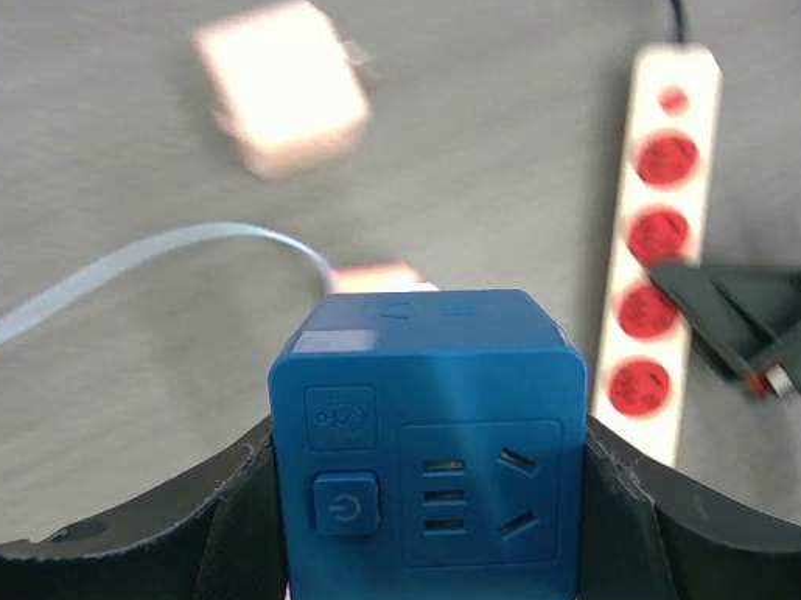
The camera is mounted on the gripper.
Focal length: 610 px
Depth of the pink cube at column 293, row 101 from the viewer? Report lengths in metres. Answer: About 0.278 metres
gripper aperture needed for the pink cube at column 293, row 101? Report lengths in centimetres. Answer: About 6.3 centimetres
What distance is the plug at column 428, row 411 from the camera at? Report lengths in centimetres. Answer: About 11.0 centimetres
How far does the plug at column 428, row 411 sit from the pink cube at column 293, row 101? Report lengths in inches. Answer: About 8.7 inches
